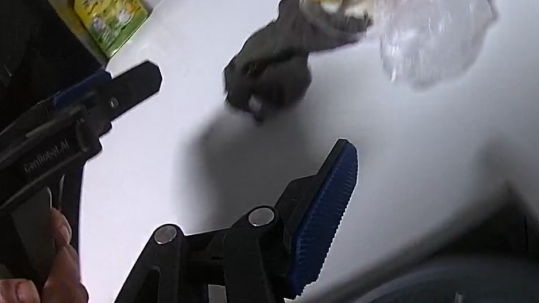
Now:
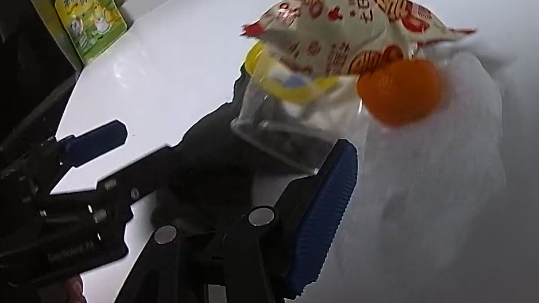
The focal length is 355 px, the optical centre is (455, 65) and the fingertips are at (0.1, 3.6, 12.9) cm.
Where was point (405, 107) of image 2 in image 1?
out of view
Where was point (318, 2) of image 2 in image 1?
out of view
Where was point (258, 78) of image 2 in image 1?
out of view
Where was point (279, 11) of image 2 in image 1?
out of view
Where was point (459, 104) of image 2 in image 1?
out of view
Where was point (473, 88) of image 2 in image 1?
out of view
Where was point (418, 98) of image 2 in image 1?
out of view
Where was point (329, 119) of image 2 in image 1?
[359, 8]
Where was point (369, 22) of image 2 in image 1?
out of view
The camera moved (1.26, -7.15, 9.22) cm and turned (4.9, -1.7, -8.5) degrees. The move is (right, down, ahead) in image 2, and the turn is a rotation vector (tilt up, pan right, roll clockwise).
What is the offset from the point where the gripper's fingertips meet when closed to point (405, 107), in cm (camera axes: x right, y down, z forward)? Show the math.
Match in image 1: out of view, so can't triangulate
Estimated depth ≈ 16.7 cm
Right of the camera = (x - centre x) * depth / focal length = (405 - 455) * 16.7 / 355 = -2.4 cm
Down from the camera = (y - centre y) * depth / focal length = (107 - 65) * 16.7 / 355 = 2.0 cm
From the fingertips = (right, down, depth) - fingertips = (-2.4, 2.0, 16.7) - (0.1, 3.6, 12.9) = (-2.5, -1.6, 3.8) cm
Would closing now pinch that exact spot? no
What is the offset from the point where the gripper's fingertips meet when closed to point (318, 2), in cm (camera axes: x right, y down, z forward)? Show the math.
Match in image 1: out of view, so can't triangulate
Estimated depth ≈ 14.6 cm
Right of the camera ≈ -6.0 cm
Down from the camera ≈ -2.8 cm
From the fingertips = (right, down, depth) - fingertips = (-6.0, -2.8, 14.6) - (0.1, 3.6, 12.9) = (-6.1, -6.4, 1.7) cm
Would closing now pinch that exact spot? no
